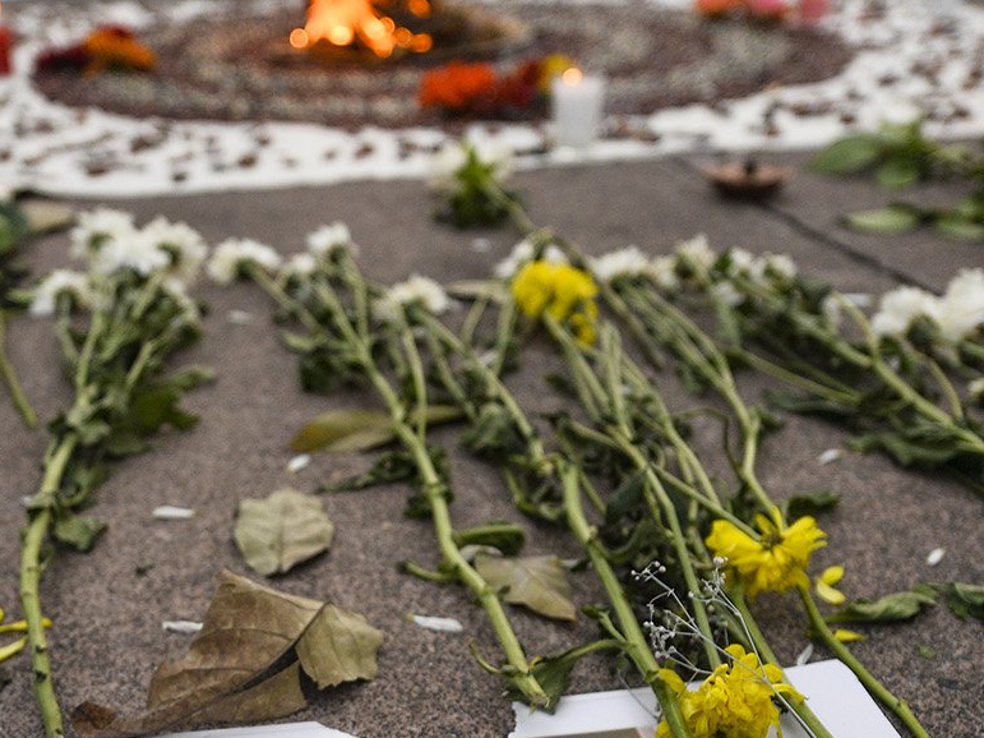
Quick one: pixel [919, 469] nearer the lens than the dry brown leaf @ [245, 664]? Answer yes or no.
no

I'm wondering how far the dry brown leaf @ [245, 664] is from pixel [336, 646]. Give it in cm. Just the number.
4.0

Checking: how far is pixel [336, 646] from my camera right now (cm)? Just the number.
59.9

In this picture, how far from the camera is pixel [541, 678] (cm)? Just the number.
56.6

